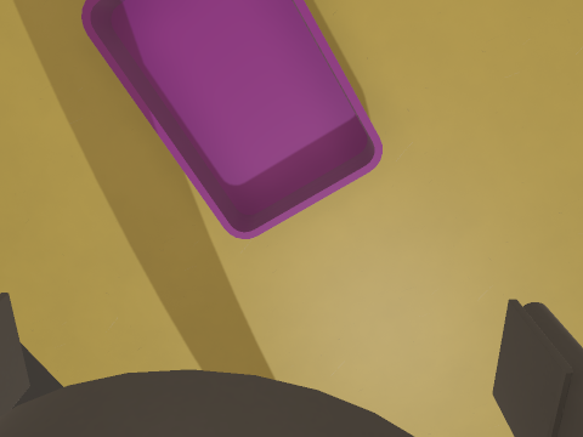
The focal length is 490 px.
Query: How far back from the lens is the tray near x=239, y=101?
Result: 41.7 cm.
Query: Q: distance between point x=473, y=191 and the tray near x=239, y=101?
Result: They're about 22.4 cm apart.
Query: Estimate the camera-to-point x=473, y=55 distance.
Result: Maybe 40.5 cm.
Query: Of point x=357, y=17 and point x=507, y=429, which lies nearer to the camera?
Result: Point x=357, y=17 sits closer.
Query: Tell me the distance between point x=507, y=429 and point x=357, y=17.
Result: Approximately 46.0 cm.
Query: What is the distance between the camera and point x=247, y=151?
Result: I'd say 43.2 cm.
